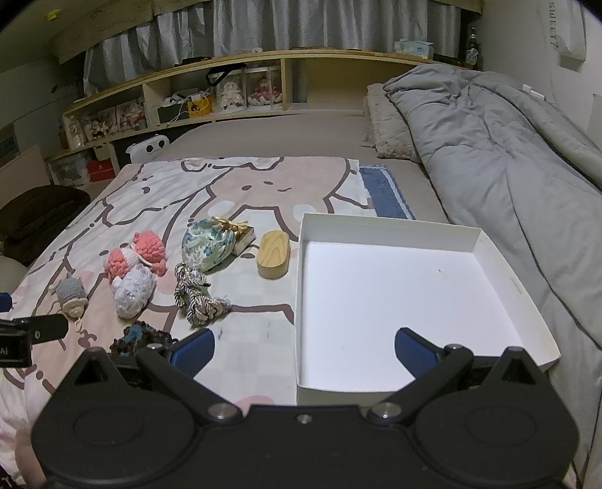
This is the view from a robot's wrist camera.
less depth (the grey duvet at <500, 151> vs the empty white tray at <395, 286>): The empty white tray
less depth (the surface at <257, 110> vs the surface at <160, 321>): The surface at <160, 321>
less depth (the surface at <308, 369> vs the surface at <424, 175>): The surface at <308, 369>
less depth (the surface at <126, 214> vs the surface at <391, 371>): The surface at <391, 371>
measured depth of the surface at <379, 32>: 1035 millimetres
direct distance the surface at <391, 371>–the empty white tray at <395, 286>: 131 millimetres
